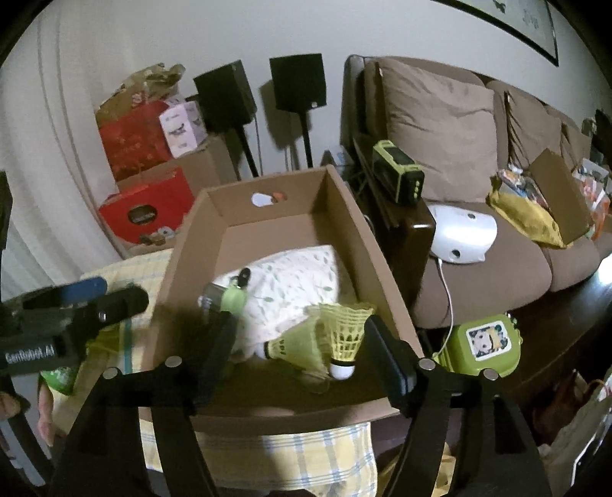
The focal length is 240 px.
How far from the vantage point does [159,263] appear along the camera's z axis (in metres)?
0.399

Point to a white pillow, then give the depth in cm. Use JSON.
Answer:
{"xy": [290, 283], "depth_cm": 26.2}

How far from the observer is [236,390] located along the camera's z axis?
224mm

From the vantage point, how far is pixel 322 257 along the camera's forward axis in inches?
11.80

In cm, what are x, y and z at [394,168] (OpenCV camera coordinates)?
(18.8, -17.0, 41.9)

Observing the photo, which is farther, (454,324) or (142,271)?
(454,324)

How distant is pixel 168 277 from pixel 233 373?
0.437 feet

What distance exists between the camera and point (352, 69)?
73.2 cm

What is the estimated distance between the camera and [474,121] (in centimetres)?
59.9

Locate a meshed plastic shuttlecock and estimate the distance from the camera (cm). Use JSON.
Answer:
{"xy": [345, 333], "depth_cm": 20.4}

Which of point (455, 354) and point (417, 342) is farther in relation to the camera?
point (455, 354)

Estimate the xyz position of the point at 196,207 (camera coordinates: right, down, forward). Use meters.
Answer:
(-0.162, -0.073, 0.340)

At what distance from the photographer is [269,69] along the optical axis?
2.457 feet

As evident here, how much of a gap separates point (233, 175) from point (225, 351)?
869 mm

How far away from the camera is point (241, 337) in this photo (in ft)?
0.732

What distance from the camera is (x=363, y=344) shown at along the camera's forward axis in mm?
244

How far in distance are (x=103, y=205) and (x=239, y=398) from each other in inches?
29.23

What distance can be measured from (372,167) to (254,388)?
0.529 meters

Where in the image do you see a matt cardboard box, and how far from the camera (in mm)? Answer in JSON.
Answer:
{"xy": [263, 225], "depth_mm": 427}

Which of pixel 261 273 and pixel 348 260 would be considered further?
pixel 348 260
